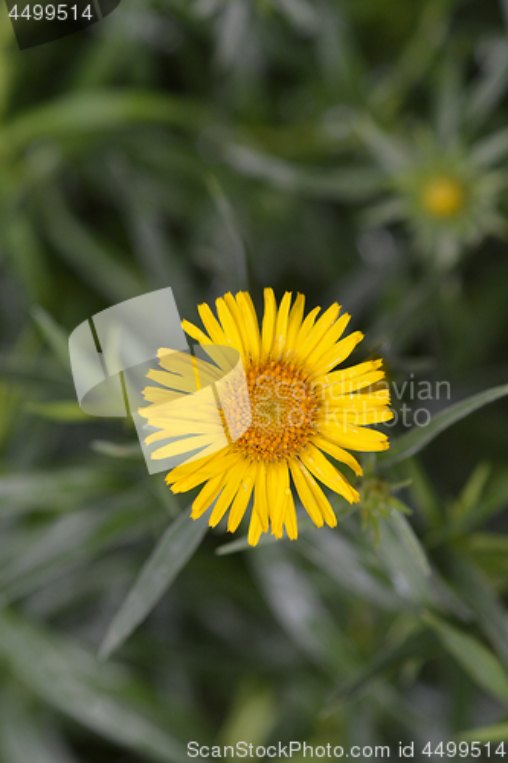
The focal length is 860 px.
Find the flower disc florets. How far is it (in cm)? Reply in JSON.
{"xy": [278, 412], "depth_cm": 11.1}
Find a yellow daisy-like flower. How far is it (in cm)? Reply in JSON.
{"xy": [266, 414], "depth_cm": 11.1}
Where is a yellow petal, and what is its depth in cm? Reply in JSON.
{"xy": [276, 493], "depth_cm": 11.0}
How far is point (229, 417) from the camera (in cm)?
10.9
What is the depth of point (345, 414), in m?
0.111
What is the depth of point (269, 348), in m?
0.111
